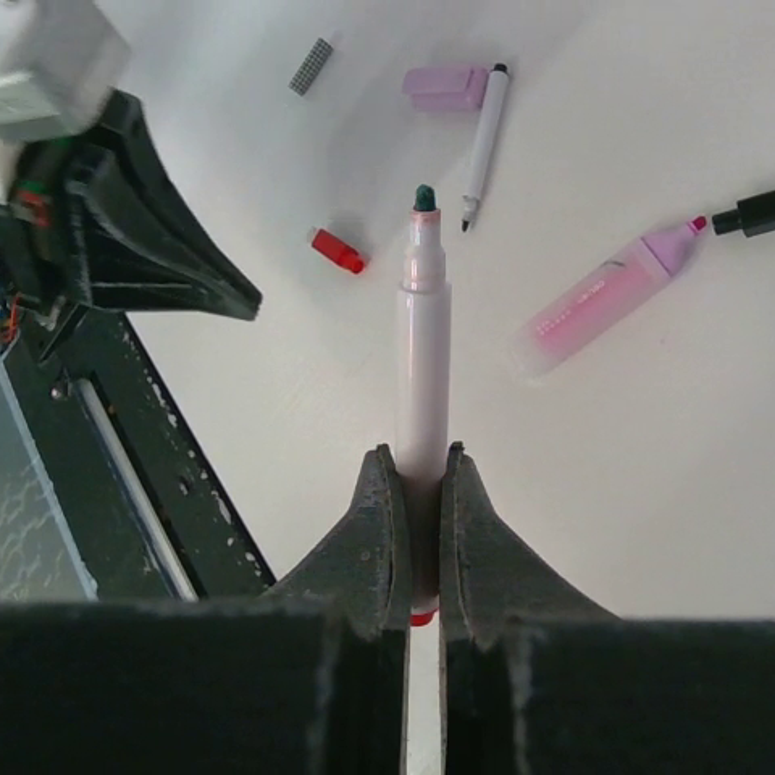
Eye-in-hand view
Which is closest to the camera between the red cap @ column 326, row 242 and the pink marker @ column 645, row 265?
pink marker

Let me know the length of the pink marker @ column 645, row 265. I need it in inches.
4.0

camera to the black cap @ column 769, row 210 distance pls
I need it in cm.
27.4

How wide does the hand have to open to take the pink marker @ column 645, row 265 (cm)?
2.4

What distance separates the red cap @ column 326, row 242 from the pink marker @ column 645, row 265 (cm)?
17.6

